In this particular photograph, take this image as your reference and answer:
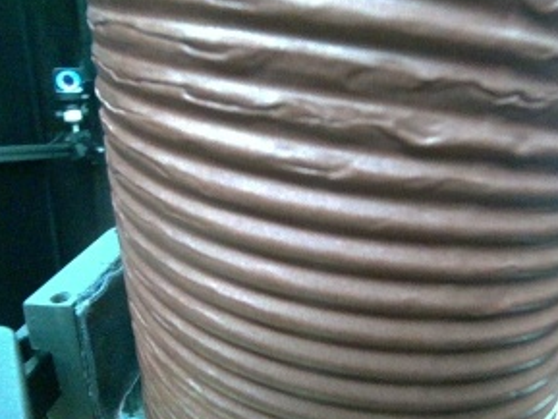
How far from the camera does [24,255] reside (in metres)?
1.260

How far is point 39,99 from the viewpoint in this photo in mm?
1248

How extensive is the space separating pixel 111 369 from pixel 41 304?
1.7 cm

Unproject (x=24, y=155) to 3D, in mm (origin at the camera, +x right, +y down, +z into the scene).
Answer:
(-710, -151, 1213)

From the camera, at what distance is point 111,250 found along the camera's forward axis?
0.263ft

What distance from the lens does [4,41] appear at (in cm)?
115.0

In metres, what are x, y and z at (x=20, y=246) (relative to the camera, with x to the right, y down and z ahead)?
(-0.742, 0.106, 1.246)

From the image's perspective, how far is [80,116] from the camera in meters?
1.300

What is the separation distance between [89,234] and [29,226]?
0.213 metres

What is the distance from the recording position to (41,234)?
4.276 feet

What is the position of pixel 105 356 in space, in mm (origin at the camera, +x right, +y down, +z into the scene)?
(-29, 24, 71)

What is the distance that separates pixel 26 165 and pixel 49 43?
1.161 feet

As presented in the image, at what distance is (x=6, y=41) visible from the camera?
1153mm

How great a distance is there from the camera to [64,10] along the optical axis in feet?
4.081

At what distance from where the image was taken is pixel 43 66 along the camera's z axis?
1233mm
